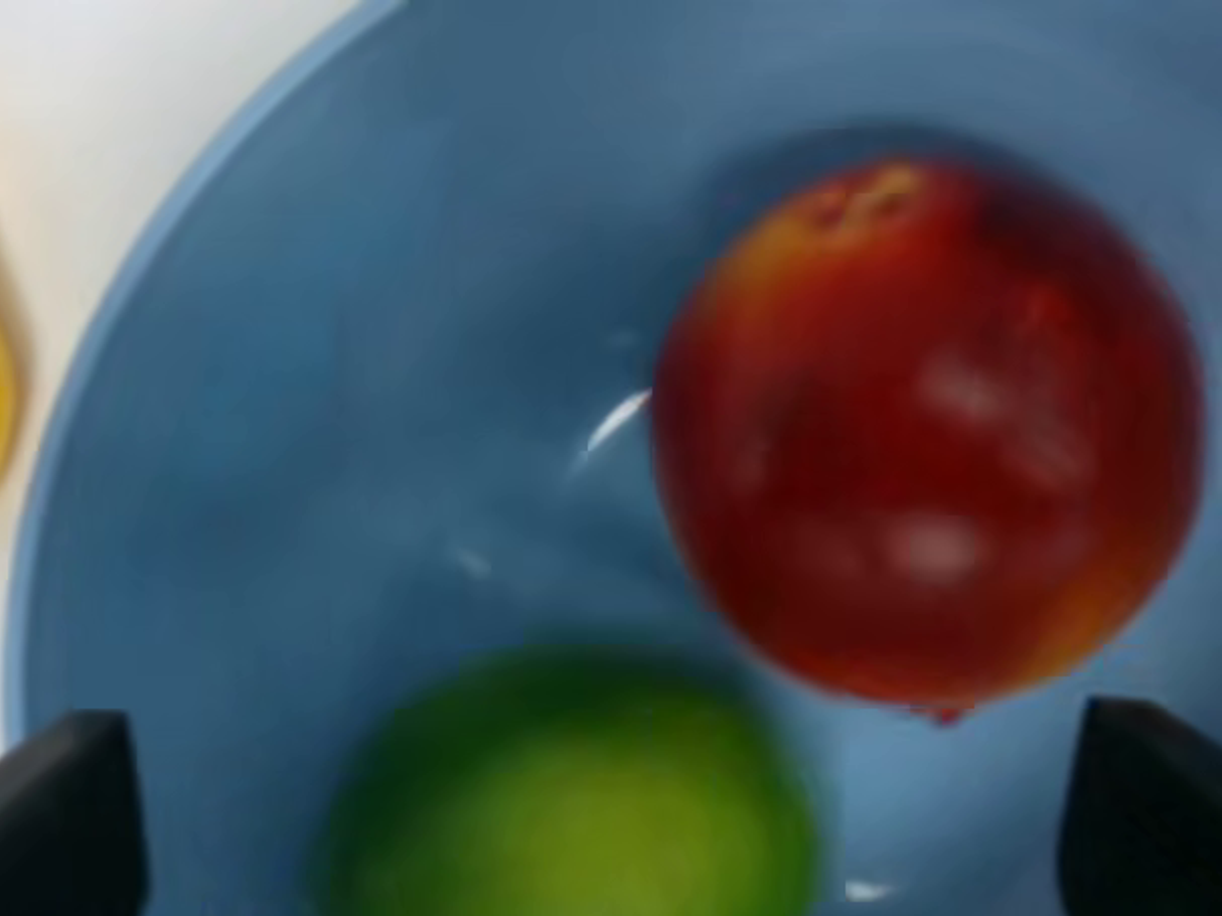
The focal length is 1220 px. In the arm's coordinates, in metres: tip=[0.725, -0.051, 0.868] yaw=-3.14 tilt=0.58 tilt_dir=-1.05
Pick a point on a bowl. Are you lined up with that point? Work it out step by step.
Bowl: pixel (343, 464)
Where the gripper would land: (777, 703)
Offset right in the picture ≈ -0.069 m
Offset up in the picture ≈ 0.042 m
Picture right, in the arm's axes = (cos(yaw), sin(yaw)) = (cos(-3.14), sin(-3.14)) = (-1.000, -0.002)
Picture up, in the arm's axes = (-sin(yaw), cos(yaw)) = (0.002, -1.000)
Move = offset right × picture right + offset up × picture up = -0.069 × (-1.000, -0.002) + 0.042 × (0.002, -1.000) = (0.069, -0.042) m
Target = tip + move = (0.725, -0.051) + (0.069, -0.042) = (0.794, -0.093) m
Length of the move = √(0.069² + (-0.042)²) = 0.081 m
Lined up (within 0.02 m)? 0.081 ≥ 0.02, so no
